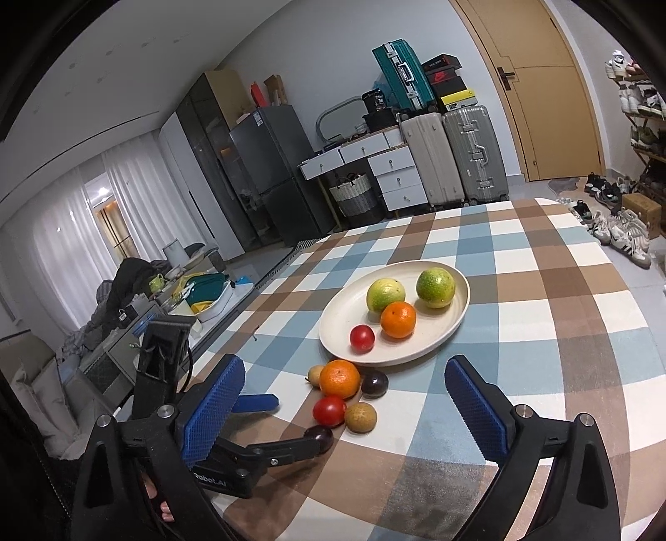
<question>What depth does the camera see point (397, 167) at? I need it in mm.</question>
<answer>1888 mm.</answer>
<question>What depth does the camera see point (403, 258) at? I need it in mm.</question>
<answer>464 mm.</answer>
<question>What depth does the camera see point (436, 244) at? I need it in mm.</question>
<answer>467 mm.</answer>
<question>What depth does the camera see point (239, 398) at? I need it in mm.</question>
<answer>223 mm.</answer>
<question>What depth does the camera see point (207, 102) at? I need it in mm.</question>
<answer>2214 mm.</answer>
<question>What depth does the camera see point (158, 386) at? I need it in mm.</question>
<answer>125 mm.</answer>
